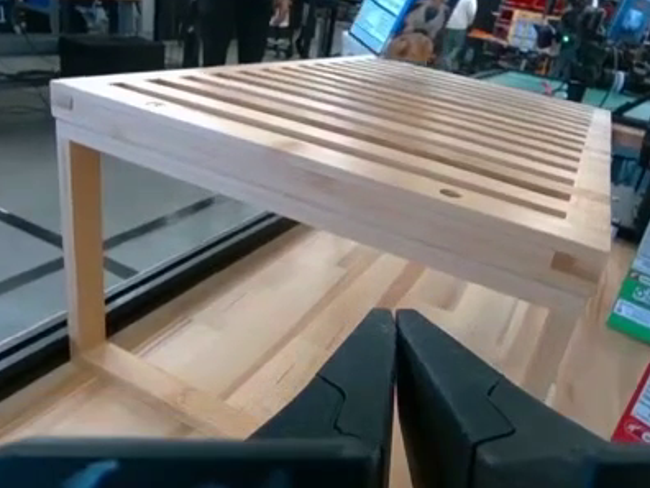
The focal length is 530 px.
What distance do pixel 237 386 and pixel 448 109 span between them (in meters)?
0.221

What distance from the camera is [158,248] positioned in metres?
2.150

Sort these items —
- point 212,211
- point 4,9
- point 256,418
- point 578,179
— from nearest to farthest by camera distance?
point 578,179 → point 256,418 → point 212,211 → point 4,9

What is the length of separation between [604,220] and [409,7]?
0.319m

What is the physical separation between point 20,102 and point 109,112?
12.799ft

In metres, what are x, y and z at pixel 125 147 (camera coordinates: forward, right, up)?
(0.244, -0.090, 0.044)

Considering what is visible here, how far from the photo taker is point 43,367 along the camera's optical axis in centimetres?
31.9

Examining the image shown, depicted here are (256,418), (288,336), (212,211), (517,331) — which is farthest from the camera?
(212,211)

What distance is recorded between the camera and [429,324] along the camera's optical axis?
0.318ft

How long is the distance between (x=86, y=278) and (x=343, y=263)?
0.780 ft

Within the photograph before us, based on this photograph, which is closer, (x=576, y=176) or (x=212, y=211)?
(x=576, y=176)

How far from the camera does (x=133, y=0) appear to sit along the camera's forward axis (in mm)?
3397

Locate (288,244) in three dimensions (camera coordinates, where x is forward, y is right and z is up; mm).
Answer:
(512, -35, 0)

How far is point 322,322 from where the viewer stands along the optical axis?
0.401 m

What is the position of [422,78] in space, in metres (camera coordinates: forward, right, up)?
(0.470, 0.088, 0.148)

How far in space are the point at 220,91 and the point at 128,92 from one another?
0.052 meters

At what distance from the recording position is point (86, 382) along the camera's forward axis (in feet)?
1.031

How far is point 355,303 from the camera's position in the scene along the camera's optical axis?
43.2 cm

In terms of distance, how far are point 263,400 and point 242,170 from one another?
0.158 m

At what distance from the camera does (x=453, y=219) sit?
0.601 ft

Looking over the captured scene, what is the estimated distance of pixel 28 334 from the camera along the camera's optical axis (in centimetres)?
32.7

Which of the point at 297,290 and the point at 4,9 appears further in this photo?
the point at 4,9

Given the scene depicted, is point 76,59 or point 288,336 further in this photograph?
point 76,59
